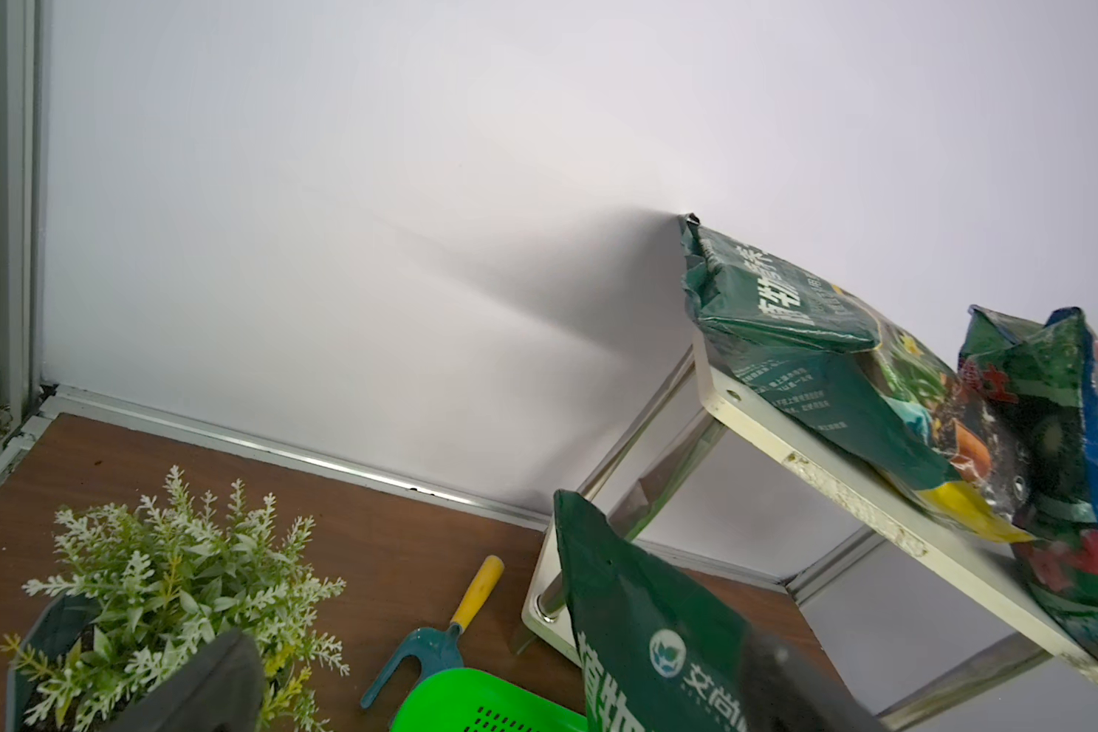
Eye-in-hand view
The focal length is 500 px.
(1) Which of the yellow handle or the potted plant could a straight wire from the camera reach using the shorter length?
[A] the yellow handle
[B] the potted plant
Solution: [B] the potted plant
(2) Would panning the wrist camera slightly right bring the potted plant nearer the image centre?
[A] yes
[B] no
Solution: [B] no
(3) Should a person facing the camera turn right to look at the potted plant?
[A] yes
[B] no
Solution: [A] yes
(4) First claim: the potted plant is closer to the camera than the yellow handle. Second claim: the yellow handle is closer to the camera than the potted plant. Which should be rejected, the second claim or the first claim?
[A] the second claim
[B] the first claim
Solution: [A] the second claim
